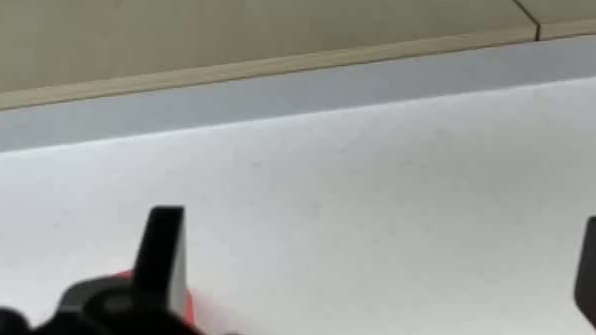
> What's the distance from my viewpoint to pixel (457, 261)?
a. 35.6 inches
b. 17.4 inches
b
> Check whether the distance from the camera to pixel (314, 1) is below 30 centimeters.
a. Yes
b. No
b
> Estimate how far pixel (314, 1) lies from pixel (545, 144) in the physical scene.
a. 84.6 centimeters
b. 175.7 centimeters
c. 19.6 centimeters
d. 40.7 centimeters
c
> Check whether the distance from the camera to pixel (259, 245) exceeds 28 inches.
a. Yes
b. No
b
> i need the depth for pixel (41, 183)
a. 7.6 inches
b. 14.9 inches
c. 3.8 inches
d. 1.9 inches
b
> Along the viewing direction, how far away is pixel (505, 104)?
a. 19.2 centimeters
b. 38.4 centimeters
b
